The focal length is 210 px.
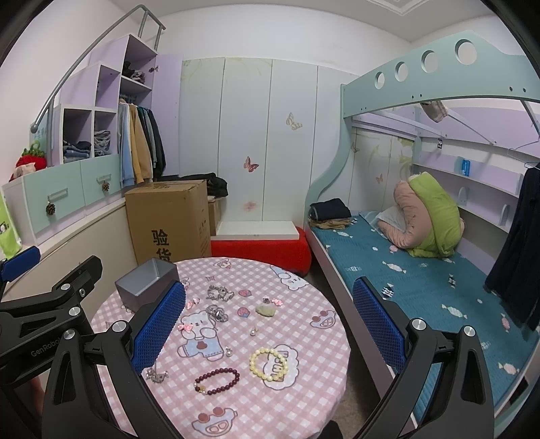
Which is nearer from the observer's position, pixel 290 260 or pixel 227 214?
pixel 290 260

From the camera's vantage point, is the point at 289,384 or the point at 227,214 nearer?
the point at 289,384

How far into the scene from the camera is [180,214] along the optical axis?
105.1 centimetres

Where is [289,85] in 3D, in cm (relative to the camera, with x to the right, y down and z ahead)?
(19.3, -116.4, 146.0)

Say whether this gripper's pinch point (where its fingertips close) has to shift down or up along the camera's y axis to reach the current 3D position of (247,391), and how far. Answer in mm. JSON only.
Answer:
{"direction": "down", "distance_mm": 222}

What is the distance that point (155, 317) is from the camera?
0.235 ft

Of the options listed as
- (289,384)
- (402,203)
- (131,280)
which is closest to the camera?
(289,384)

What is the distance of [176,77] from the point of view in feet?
4.25

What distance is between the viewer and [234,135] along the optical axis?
1.59 meters

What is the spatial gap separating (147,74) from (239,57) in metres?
0.81

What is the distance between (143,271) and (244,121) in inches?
57.79

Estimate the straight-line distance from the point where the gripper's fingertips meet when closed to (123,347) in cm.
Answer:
9.4

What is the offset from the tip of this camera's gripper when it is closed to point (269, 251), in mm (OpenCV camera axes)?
(20, 159, 1441)

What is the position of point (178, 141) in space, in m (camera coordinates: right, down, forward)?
(-0.745, -0.710, 1.565)

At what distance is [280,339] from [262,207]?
152.9cm

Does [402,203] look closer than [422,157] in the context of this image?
Yes

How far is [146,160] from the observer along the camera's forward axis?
1.20m

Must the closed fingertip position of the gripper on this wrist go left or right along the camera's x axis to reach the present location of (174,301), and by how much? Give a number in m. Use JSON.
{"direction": "left", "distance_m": 0.045}

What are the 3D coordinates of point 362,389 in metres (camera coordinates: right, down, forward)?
(0.434, 0.736, 0.643)

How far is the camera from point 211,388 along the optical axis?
0.25 meters

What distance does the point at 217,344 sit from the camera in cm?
33.8

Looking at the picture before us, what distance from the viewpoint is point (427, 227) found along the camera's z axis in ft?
3.67

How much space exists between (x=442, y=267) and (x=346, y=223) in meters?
0.88

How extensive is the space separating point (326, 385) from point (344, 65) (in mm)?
2145

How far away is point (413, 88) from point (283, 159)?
1197mm

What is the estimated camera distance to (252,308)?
0.44m

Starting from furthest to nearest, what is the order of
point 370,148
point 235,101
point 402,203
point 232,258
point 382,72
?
point 370,148 → point 235,101 → point 402,203 → point 382,72 → point 232,258
